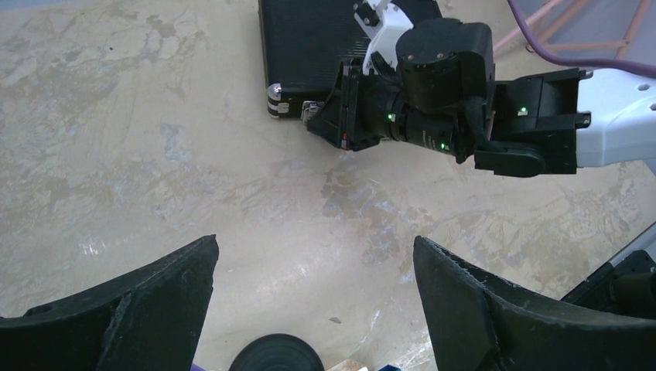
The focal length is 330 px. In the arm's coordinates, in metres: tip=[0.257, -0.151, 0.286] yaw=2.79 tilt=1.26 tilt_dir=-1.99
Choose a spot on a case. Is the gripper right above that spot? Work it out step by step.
Case: at (312, 34)
Where the gripper would land: (276, 298)
Offset right in the picture ~ 0.021 m
Offset up in the picture ~ 0.349 m
Picture right, in the arm's axes = (cos(yaw), sin(yaw)) = (cos(2.79), sin(2.79)) = (-0.939, 0.344)
Picture up, in the arm's axes = (-sin(yaw), cos(yaw)) = (-0.344, -0.939)
Move = offset right * picture right + offset up * picture up = 0.021 * (-0.939, 0.344) + 0.349 * (-0.344, -0.939) = (-0.140, -0.320) m
New position = tip + move = (0.257, -0.151) + (-0.140, -0.320) = (0.117, -0.471) m
Distance to move = sqrt((-0.140)**2 + (-0.320)**2) = 0.349 m
Lined up (within 0.02 m)? 0.349 >= 0.02, so no
